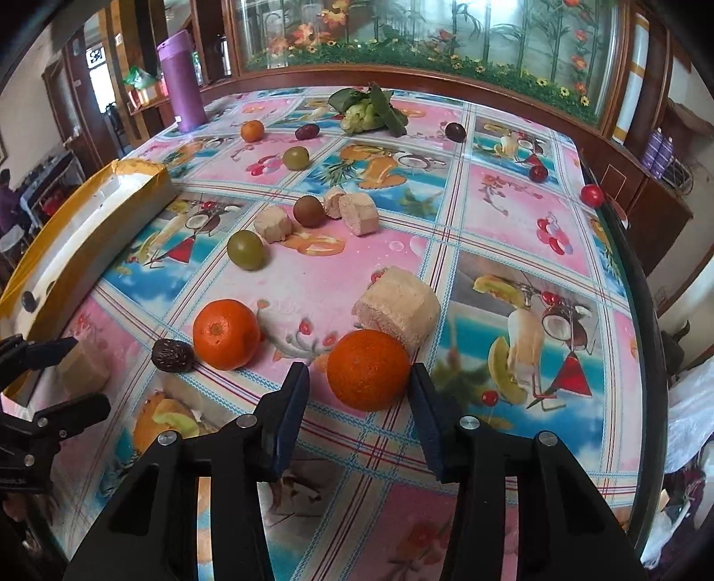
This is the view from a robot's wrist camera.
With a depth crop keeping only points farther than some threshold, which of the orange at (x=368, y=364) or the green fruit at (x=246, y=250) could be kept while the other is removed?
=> The green fruit
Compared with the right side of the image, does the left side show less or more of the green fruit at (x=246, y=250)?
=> More
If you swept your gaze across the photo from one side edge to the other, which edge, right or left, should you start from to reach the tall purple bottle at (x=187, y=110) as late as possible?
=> Right
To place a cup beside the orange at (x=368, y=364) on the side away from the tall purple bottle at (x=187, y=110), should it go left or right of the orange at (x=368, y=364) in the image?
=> Right
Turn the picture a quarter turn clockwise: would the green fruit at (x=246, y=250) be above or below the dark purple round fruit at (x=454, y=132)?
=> Above
